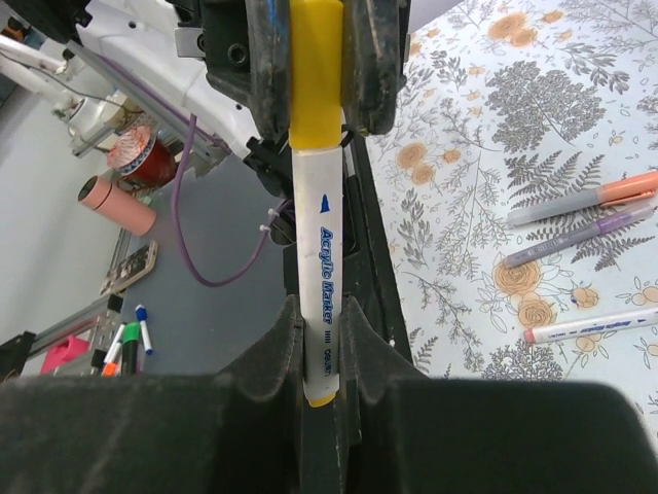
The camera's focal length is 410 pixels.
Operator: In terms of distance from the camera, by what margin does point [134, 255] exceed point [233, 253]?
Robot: ~16.0 cm
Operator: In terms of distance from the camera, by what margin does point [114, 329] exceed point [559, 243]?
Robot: ~36.9 cm
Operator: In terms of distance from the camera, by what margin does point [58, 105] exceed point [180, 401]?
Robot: ~114.8 cm
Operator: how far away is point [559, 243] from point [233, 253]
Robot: ~44.5 cm
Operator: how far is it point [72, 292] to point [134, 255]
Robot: ~174.7 cm
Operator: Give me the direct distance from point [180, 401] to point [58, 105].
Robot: ~146.3 cm
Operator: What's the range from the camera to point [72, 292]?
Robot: ~218.6 cm
